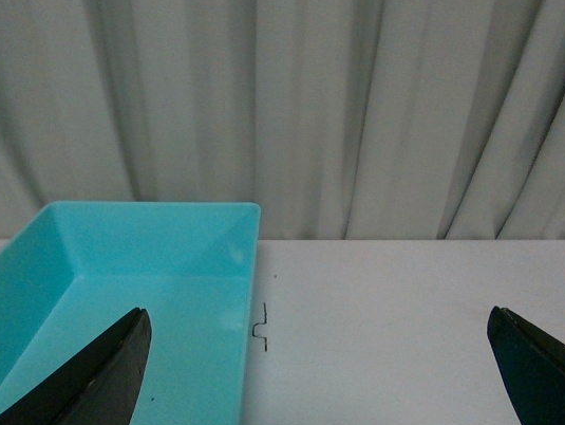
Input: Tell me if point (492, 148) is beyond 320 mm from the camera.
Output: yes
Input: From where the camera sits, does point (394, 247) lie nearer than point (0, 97)?
Output: no
Input: How far does the camera sit from point (494, 186)? (Unit: millimetres)
Output: 558 mm
Input: Kindly provide the distance between point (492, 148) and point (159, 73). (Unit: millimetres)
Output: 405 mm
Input: What's the camera's distance to point (140, 302)? (Unit: millimetres)
Output: 482 mm
Input: Based on this photo, what's the distance between point (394, 247) and point (140, 302)? (Unit: millimetres)
Output: 346 mm
